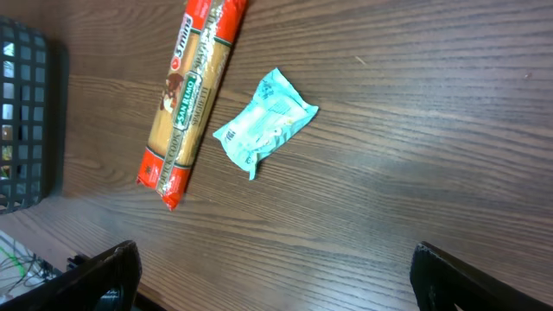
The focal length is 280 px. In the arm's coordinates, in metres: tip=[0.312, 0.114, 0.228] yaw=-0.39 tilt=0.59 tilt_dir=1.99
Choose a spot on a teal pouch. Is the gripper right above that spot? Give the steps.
Teal pouch: at (277, 113)
Going straight down, the gripper lands at: (369, 179)
Error right in the picture ≈ -0.100 m
Error up in the picture ≈ 0.073 m
Picture right, in the arm's axes = (cos(yaw), sin(yaw)) = (cos(-0.39), sin(-0.39)) = (0.925, -0.380)
Picture up, in the arm's axes = (-sin(yaw), cos(yaw)) = (0.380, 0.925)
Move = error right × picture right + error up × picture up = -0.100 × (0.925, -0.380) + 0.073 × (0.380, 0.925) = (-0.065, 0.106) m
Goal = tip + move = (0.312, 0.114) + (-0.065, 0.106) = (0.247, 0.220) m
Distance to move = √((-0.065)² + 0.106²) = 0.124 m
Lined up (within 0.02 m)? 0.124 ≥ 0.02, so no
